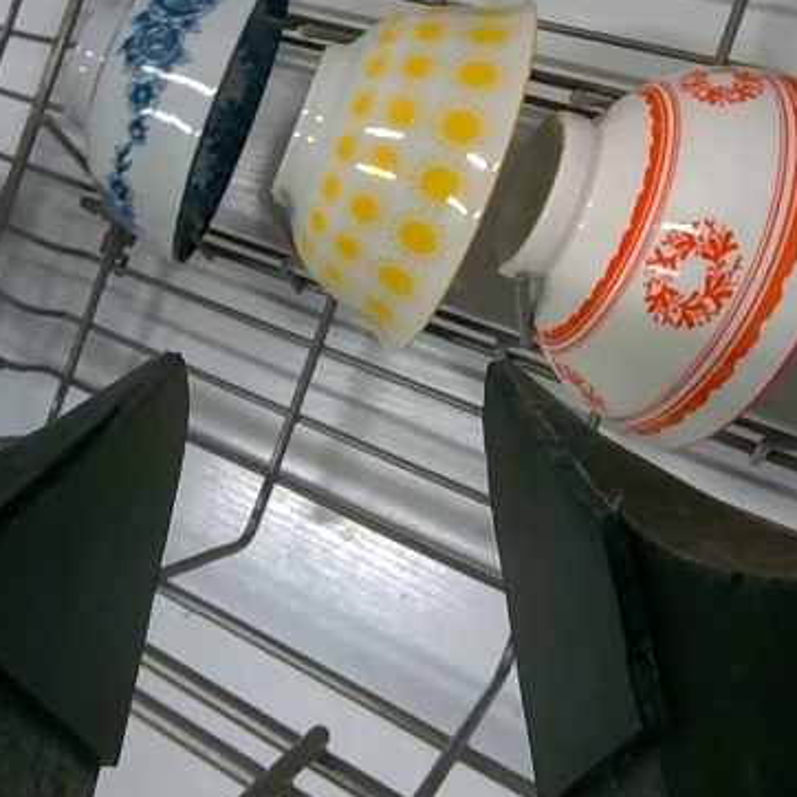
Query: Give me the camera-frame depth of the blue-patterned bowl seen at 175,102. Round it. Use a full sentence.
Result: From the lens, the blue-patterned bowl seen at 175,102 is about 11 in away.
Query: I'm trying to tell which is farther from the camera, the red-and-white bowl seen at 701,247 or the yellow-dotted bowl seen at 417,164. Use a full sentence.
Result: Of the red-and-white bowl seen at 701,247 and the yellow-dotted bowl seen at 417,164, the one farther from the camera is the yellow-dotted bowl.
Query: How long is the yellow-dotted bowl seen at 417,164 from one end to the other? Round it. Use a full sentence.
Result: Based on the photo, the length of the yellow-dotted bowl seen at 417,164 is estimated at 4 in.
